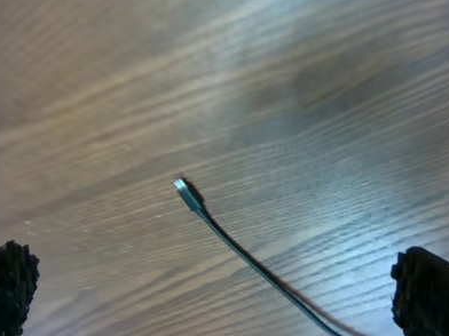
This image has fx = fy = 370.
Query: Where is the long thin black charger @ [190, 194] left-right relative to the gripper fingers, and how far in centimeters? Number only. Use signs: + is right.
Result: -2.4
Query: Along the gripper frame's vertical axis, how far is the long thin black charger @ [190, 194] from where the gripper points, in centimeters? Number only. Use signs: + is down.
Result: 9.1
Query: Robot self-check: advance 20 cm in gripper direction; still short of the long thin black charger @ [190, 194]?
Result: no
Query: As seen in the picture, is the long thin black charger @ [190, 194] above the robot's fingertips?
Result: yes
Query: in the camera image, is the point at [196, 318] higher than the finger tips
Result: no
